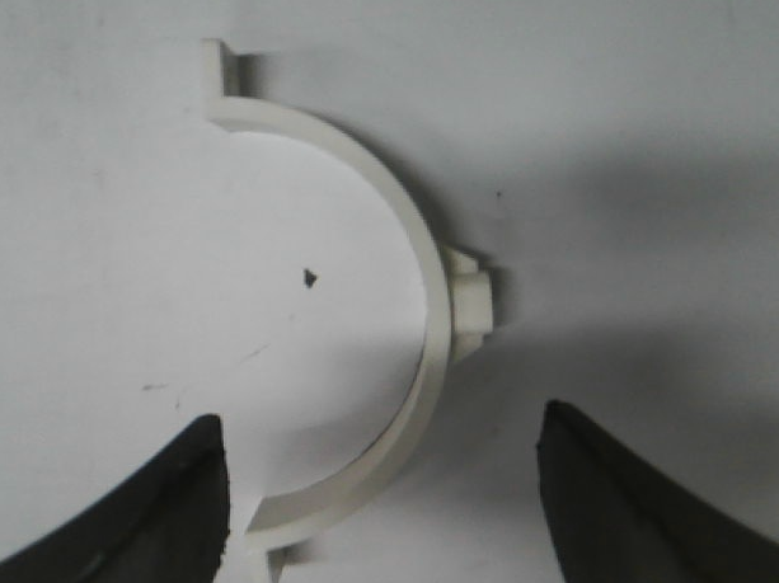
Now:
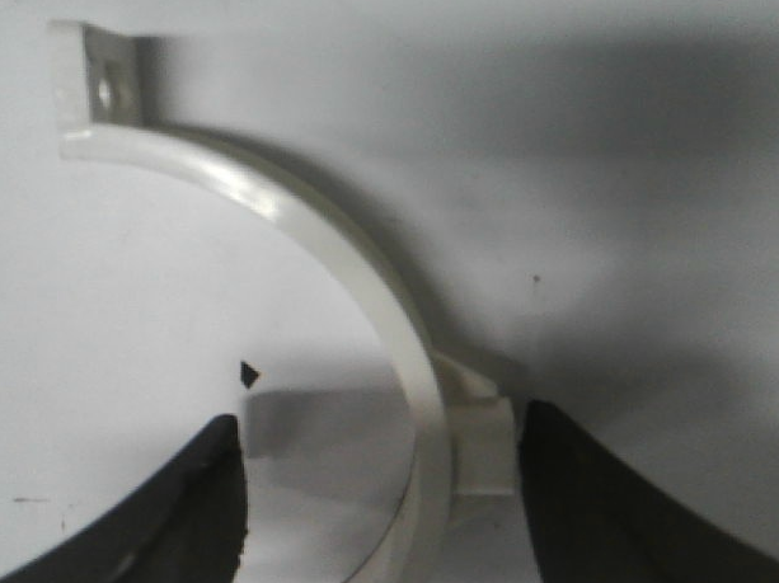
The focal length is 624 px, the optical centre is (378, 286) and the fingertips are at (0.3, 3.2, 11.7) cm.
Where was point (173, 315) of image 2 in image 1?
[259, 238]
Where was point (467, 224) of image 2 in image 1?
[449, 160]
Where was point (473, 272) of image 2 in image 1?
[457, 193]
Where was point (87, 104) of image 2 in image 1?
[220, 87]
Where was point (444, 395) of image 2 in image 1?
[445, 269]
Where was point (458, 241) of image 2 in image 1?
[445, 173]
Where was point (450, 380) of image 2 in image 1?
[448, 262]
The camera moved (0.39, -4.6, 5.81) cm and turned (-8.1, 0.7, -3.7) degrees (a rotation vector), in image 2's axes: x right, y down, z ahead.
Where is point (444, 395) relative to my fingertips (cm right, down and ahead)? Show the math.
Same point in image 1: (445, 269)
Lens distortion: small
With the camera's turn undone = (445, 269) rotated by (8.1, -0.7, 3.7) degrees = (442, 184)
Parallax in y = 184 - 395 = -211 px
Pixels from centre = 184 - 286 = -102 px
Depth = (focal length * move down - pixels from centre * move ahead) / parallax = (624 * (-4.6) - (-102) * 5.81) / (-211) = (-2870.4 - (-592.62)) / (-211) = -2277.78 / (-211) = 10.8 cm
Right of the camera = (x - centre x) * depth / focal length = (444 - 378) * 10.8 / 624 = 1.1 cm
Down from the camera = (y - centre y) * depth / focal length = (395 - 286) * 10.8 / 624 = 1.9 cm
From the fingertips = (right, down, depth) - fingertips = (1.1, 1.9, 10.8) - (0.3, 3.2, 11.7) = (0.8, -1.3, -0.9) cm
Would closing now pinch that exact spot? maybe
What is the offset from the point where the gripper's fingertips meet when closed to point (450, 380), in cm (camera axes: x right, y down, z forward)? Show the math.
Same point in image 1: (448, 262)
Lens distortion: small
With the camera's turn undone = (448, 262) rotated by (8.1, -0.7, 3.7) degrees = (446, 177)
Parallax in y = 177 - 380 = -203 px
Pixels from centre = 177 - 286 = -109 px
Depth = (focal length * move down - pixels from centre * move ahead) / parallax = (624 * (-4.6) - (-109) * 5.81) / (-203) = (-2870.4 - (-633.29)) / (-203) = -2237.11 / (-203) = 11.0 cm
Right of the camera = (x - centre x) * depth / focal length = (450 - 378) * 11.0 / 624 = 1.3 cm
Down from the camera = (y - centre y) * depth / focal length = (380 - 286) * 11.0 / 624 = 1.7 cm
From the fingertips = (right, down, depth) - fingertips = (1.3, 1.7, 11.0) - (0.3, 3.2, 11.7) = (1.0, -1.5, -0.7) cm
Would closing now pinch that exact spot? maybe
